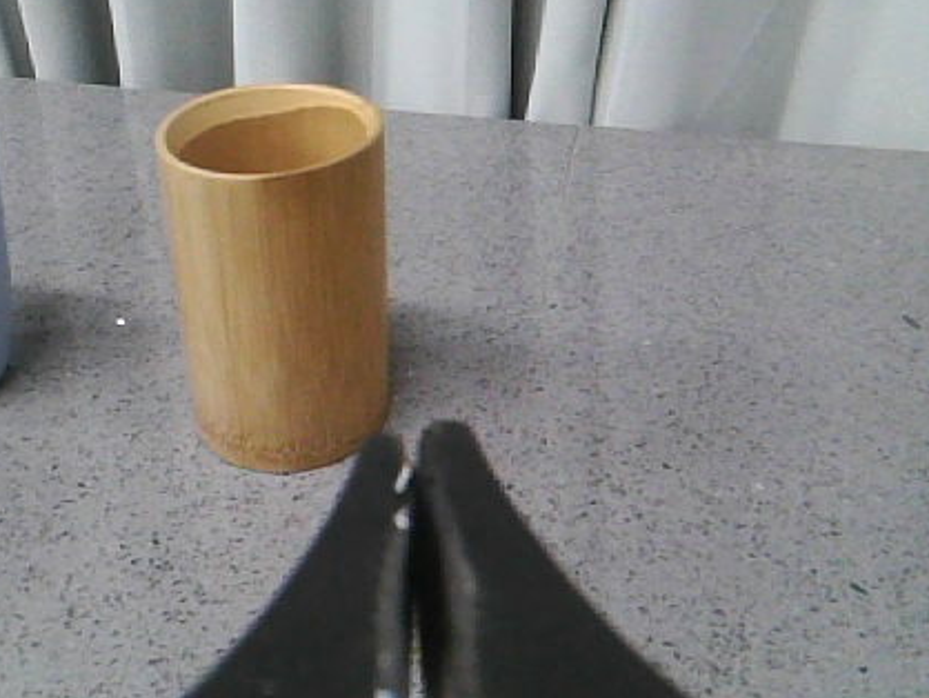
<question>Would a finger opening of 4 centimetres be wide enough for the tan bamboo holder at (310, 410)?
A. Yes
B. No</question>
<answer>B. No</answer>
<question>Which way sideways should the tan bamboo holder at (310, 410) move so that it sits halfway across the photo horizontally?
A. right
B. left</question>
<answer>A. right</answer>
